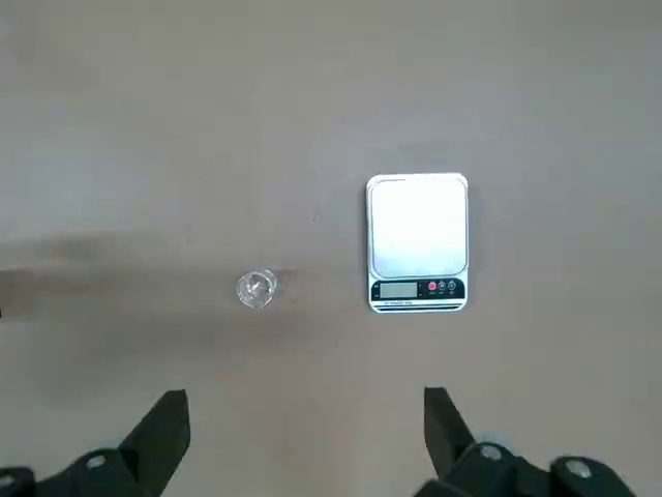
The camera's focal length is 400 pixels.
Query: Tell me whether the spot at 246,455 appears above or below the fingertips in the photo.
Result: below
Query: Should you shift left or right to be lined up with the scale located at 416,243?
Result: right
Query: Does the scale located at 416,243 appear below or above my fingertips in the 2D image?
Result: above
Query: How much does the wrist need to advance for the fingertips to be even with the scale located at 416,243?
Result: 423 mm
